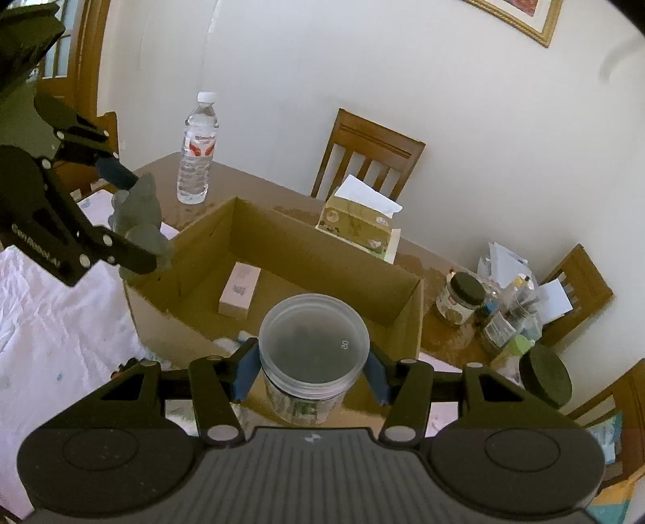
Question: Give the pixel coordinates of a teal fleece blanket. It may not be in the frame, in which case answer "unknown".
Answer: unknown

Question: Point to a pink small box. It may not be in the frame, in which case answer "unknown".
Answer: column 240, row 288

